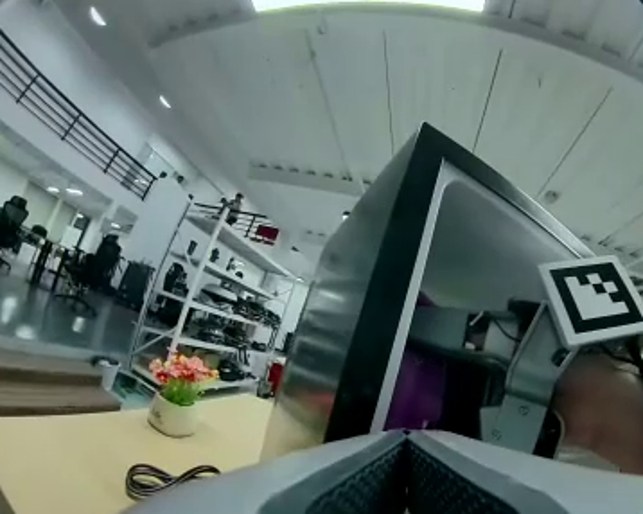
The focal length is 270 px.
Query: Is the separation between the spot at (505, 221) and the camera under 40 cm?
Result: yes
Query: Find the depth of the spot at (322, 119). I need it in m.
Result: About 2.499 m.
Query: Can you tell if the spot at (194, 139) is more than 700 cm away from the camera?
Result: no
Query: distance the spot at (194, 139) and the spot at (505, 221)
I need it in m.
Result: The distance is about 4.137 m.
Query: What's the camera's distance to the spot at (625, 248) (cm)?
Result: Maybe 185.1 cm.
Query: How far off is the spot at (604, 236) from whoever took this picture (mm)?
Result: Somewhere near 1929 mm.
